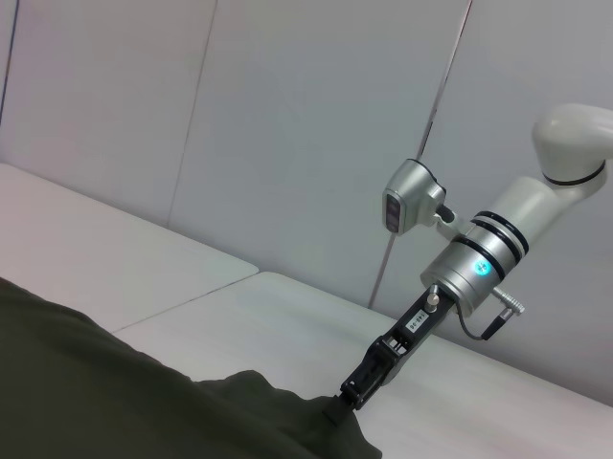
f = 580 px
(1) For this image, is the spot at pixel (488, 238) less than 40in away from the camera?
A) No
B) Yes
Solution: B) Yes
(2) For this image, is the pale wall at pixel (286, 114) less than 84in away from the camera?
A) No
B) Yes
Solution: B) Yes
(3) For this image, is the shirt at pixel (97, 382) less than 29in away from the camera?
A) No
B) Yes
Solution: B) Yes
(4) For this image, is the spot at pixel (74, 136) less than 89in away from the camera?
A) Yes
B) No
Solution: A) Yes
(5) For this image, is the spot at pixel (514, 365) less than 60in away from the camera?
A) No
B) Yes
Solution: B) Yes
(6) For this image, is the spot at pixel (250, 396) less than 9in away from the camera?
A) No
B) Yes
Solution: A) No
